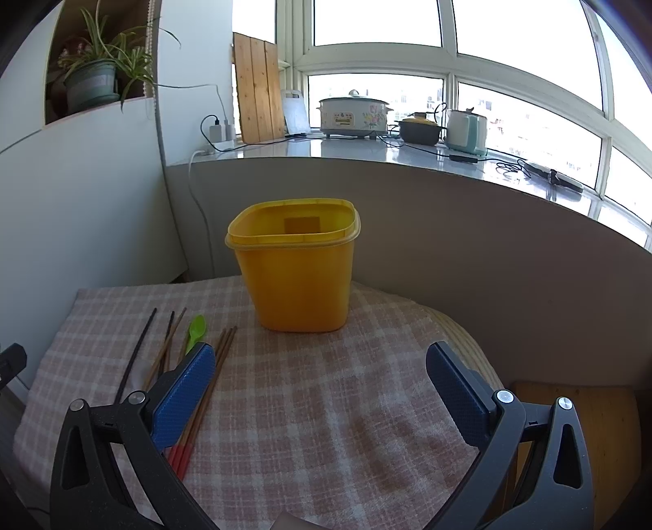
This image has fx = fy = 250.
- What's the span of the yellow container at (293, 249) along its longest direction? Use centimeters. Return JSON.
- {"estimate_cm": 17.2}
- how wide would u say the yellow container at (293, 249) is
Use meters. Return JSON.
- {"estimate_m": 0.120}
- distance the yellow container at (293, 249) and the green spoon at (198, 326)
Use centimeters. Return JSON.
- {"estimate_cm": 19.7}
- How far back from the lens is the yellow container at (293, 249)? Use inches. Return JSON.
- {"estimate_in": 9.3}
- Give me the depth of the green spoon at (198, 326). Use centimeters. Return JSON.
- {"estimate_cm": 31.9}
